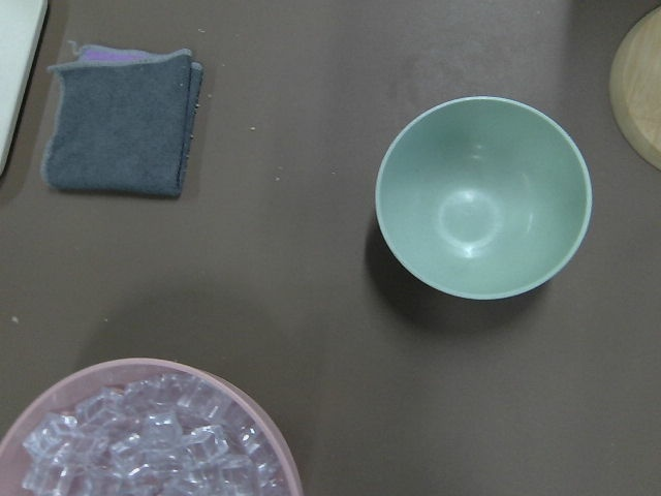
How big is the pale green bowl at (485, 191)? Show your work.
Real size ~ 13.4 cm
Edges: (376, 198), (591, 198)
Size in pixels = 591 - 376 = 215 px
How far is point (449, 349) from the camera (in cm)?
35.0
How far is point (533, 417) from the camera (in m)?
0.334
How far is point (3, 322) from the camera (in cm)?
40.4
